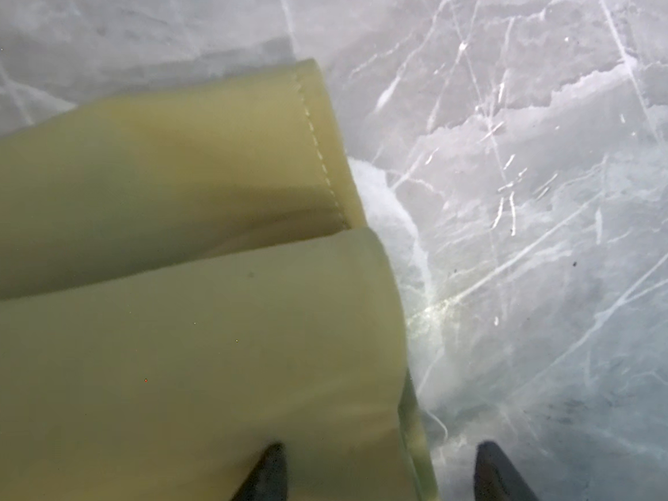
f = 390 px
Operator: Estimate the distance from the camera to the point at [507, 82]. (in inches)
Robot: 4.6 in
Operator: Which is the more faraway one, the point at [535, 175] or the point at [91, 192]?
Robot: The point at [535, 175]
Operator: Depth reading at the point at [636, 118], in inches?
Robot: 4.9 in
Operator: Are the camera and the point at [626, 165] less than 2 in apart?
Robot: No
Operator: Looking at this photo, would you say the point at [218, 37] is nearer to the camera than the point at [594, 314]?
Robot: Yes
Operator: How long would a straight line from the point at [535, 175] to the point at [594, 314] be, in inches?
Robot: 2.1 in
Operator: Checking: how far is the point at [626, 165] from the point at [218, 37], in inches?
Robot: 5.4 in
